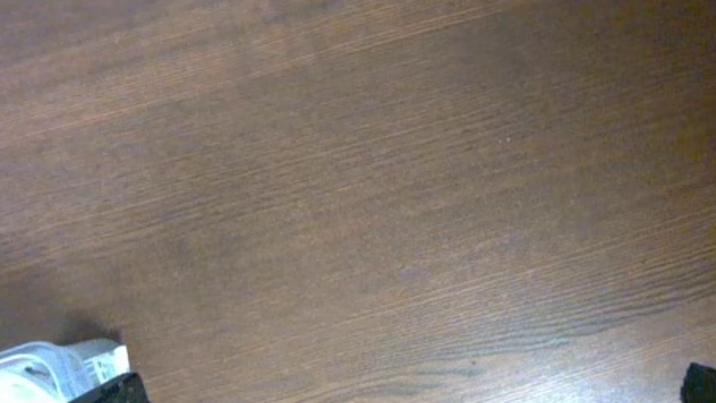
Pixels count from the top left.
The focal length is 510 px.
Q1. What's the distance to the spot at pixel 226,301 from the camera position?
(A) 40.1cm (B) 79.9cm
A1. A

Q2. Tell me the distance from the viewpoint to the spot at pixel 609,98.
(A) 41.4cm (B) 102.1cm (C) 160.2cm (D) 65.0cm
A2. A

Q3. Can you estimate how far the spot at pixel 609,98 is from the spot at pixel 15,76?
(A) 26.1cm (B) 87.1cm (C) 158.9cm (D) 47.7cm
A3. D

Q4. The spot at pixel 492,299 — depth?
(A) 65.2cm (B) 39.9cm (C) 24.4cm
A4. B

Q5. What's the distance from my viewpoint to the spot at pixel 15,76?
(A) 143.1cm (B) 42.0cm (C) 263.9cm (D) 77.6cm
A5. B

